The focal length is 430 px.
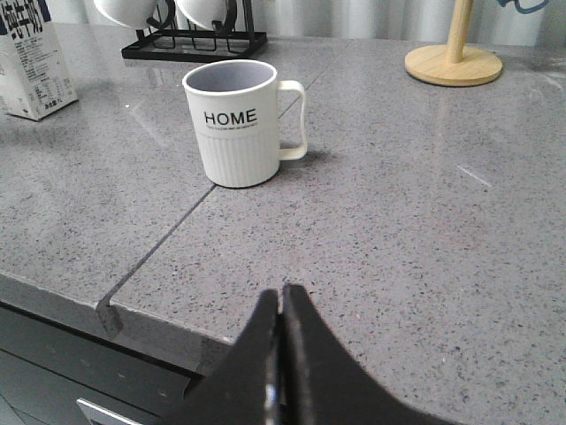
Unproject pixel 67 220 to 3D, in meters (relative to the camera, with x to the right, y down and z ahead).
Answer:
(-0.191, 0.016, 0.394)

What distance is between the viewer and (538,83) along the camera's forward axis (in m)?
0.558

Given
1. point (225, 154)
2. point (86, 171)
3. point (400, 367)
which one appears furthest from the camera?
point (86, 171)

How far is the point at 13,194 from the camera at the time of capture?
0.435 metres

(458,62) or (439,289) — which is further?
(458,62)

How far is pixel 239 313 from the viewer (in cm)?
29.4

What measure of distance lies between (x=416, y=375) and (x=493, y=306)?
77 millimetres

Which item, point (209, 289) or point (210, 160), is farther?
point (210, 160)

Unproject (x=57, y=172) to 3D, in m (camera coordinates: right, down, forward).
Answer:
(-0.236, -0.032, 0.464)

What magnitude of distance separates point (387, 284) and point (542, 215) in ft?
0.494

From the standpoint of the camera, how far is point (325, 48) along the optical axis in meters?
0.730

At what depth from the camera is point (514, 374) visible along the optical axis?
0.247 meters

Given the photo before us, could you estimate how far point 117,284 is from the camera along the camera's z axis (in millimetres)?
325

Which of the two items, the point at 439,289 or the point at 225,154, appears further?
the point at 225,154

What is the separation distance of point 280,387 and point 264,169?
1.069 ft

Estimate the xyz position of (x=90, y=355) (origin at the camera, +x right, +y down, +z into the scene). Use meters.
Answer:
(-0.181, 0.146, 0.418)

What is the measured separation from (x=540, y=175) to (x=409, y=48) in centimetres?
37.7

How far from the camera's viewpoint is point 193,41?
0.778m

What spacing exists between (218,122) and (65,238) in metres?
0.163

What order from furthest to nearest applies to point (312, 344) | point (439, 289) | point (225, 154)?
point (225, 154) > point (439, 289) > point (312, 344)

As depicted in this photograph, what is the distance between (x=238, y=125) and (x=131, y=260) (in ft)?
0.460

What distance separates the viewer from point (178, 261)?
13.38 inches

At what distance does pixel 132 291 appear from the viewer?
318 mm
